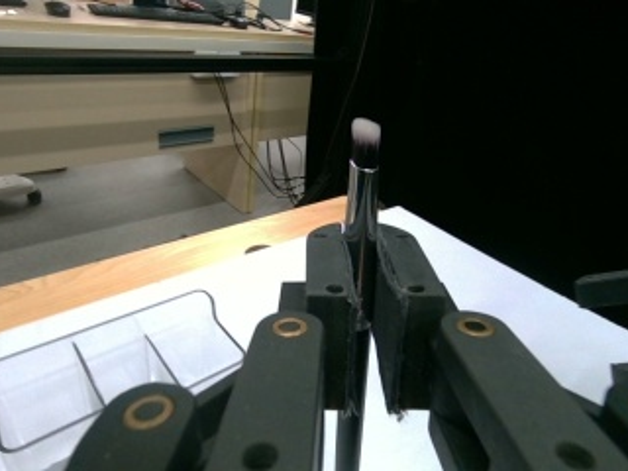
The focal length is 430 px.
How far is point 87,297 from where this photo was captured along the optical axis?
0.446 metres

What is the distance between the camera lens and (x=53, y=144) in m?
1.279

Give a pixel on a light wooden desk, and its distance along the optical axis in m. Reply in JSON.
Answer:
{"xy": [95, 108], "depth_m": 1.303}

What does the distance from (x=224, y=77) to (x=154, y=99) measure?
0.878ft

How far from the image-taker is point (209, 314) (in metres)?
0.293

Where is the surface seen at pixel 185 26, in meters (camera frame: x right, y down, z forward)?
(-0.417, -0.679, 1.379)

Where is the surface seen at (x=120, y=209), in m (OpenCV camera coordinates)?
(-0.797, -0.109, 1.757)

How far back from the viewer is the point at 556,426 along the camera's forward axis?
50mm

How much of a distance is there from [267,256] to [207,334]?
0.224 metres

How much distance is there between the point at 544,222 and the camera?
1231 millimetres

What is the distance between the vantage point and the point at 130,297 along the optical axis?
0.426m

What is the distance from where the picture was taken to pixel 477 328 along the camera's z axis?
0.072 meters

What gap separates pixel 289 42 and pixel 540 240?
110.7 centimetres

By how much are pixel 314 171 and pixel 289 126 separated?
30.3 cm

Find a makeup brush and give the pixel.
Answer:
[364, 185]

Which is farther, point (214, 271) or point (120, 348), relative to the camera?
point (214, 271)

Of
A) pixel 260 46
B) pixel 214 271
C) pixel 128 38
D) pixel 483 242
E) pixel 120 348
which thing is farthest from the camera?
pixel 260 46

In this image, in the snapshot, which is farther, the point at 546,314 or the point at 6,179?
the point at 6,179

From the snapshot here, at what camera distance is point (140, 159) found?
2.205 metres
